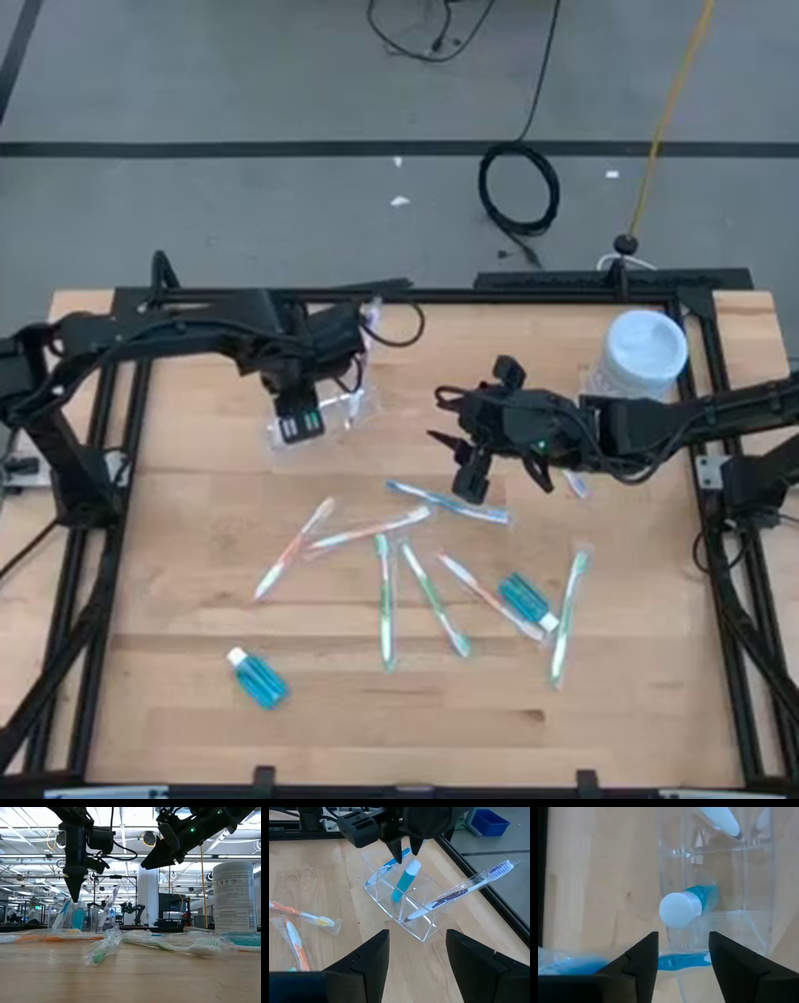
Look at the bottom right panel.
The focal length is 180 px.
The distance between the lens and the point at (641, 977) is 7 centimeters.
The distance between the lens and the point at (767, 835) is 16 centimeters.
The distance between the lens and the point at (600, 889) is 22 centimeters.
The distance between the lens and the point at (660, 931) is 21 centimeters.
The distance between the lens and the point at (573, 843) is 20 centimeters.
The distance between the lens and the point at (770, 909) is 18 centimeters.
